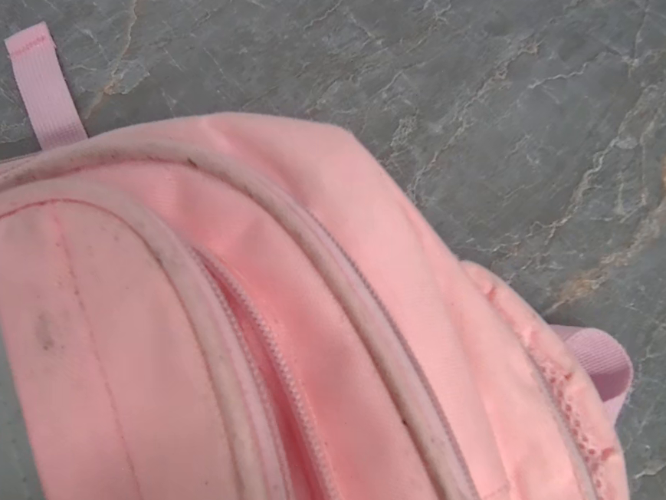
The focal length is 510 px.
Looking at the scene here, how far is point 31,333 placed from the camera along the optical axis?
11.8 cm

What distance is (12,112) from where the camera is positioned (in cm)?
29.3

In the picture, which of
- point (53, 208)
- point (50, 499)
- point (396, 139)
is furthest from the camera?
point (396, 139)

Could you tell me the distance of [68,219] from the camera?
0.128 m

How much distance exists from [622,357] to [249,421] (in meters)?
0.211

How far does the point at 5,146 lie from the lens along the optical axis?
28.4cm

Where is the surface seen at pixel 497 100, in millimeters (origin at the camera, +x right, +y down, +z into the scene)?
(87, -73, 305)

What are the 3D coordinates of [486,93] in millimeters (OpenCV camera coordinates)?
(82, -77, 307)

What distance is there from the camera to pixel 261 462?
0.303ft

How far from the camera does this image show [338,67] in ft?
1.018

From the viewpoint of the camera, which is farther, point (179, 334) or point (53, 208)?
point (53, 208)

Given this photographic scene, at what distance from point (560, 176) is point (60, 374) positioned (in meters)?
0.260

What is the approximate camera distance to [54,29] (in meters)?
0.315

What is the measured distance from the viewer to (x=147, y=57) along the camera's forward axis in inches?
12.18

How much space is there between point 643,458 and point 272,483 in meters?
0.216

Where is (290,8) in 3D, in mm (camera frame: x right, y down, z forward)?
(-27, -129, 325)

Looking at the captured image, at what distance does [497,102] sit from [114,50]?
22.0 cm

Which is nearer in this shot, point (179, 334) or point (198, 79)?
point (179, 334)

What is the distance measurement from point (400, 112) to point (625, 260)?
13.5cm

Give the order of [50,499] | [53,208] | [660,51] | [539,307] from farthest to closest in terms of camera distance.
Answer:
[660,51]
[539,307]
[53,208]
[50,499]

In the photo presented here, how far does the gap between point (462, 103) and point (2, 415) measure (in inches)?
10.46

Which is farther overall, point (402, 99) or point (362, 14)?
point (362, 14)

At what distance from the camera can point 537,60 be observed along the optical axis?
316mm
